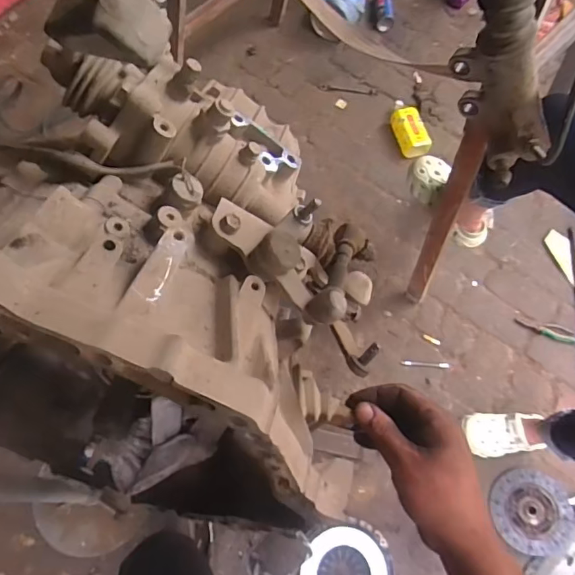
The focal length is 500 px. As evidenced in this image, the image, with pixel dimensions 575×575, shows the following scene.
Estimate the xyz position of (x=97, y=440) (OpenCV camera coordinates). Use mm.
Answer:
(-187, 151, 490)

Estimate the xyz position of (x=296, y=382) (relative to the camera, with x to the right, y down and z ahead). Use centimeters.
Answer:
(0.8, 8.3, 43.8)

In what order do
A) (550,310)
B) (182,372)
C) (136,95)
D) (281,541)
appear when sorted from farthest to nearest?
(550,310)
(281,541)
(136,95)
(182,372)

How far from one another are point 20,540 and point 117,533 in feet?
0.736

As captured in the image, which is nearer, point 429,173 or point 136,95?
point 136,95

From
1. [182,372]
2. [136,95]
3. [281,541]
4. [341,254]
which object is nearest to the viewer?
[182,372]

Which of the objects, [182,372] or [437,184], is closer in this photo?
[182,372]

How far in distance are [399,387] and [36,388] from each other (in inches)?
13.46

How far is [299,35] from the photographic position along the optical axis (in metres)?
1.742

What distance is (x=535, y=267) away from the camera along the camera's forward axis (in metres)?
1.475

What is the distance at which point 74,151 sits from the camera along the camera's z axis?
37.9cm

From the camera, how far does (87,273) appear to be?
0.300 metres

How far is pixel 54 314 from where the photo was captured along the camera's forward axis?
0.845 feet

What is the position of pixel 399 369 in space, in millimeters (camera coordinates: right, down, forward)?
(319, 235, 1419)

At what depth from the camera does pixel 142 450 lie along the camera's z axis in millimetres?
494

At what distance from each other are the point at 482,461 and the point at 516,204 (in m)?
0.766

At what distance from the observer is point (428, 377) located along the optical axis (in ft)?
4.601

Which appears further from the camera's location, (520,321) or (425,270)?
(520,321)

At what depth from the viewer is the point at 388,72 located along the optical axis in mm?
1613

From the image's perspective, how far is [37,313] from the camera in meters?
0.255

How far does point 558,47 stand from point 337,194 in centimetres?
76.7

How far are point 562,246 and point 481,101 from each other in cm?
134.6

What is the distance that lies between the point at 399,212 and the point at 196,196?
125.1cm
